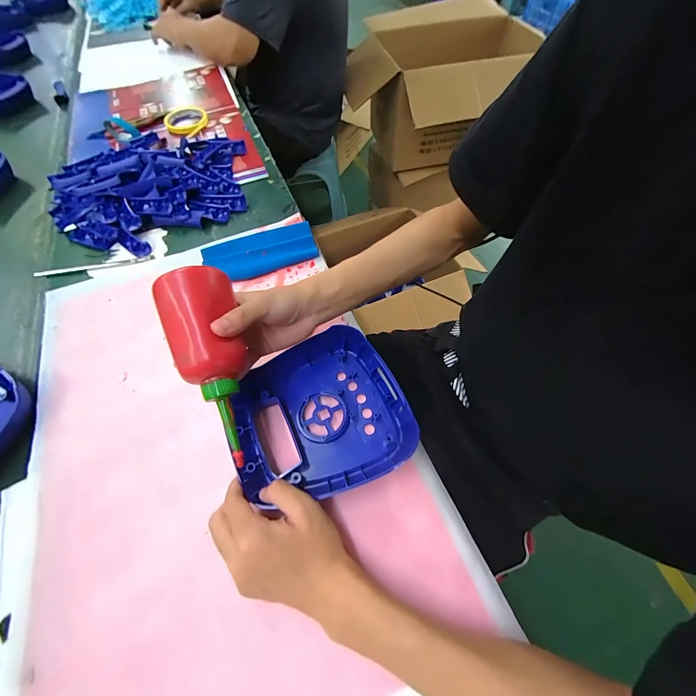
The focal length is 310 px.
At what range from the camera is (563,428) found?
0.326 metres

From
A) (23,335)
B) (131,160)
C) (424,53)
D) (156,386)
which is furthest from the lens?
(424,53)

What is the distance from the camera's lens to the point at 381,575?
27.8cm

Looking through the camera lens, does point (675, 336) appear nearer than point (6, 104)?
Yes

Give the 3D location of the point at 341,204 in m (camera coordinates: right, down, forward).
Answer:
(-0.031, -0.665, 1.418)

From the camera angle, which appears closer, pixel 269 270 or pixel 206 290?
pixel 206 290

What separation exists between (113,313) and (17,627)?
345 mm

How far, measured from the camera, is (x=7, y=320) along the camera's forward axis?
1.491 ft

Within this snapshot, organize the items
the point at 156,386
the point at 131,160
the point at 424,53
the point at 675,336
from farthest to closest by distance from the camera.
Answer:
the point at 424,53 > the point at 131,160 > the point at 156,386 > the point at 675,336

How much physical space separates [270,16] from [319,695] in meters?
1.226

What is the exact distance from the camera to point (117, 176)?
53.7cm

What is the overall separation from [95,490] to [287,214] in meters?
0.456

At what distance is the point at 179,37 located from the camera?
0.850 meters

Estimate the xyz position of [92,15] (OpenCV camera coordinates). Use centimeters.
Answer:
(-89.9, -116.9, 106.3)

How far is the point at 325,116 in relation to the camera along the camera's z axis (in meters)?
1.043

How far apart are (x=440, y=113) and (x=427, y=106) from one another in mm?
48

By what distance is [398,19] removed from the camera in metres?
1.158

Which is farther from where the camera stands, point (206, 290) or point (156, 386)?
point (156, 386)

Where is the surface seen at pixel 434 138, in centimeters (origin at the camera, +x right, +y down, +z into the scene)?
(32.5, -79.4, 115.6)

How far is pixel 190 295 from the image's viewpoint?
0.255 meters

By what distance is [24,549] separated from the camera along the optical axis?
300mm

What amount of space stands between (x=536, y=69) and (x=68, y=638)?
23.25 inches

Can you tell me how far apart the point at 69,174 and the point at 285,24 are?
69.4 cm
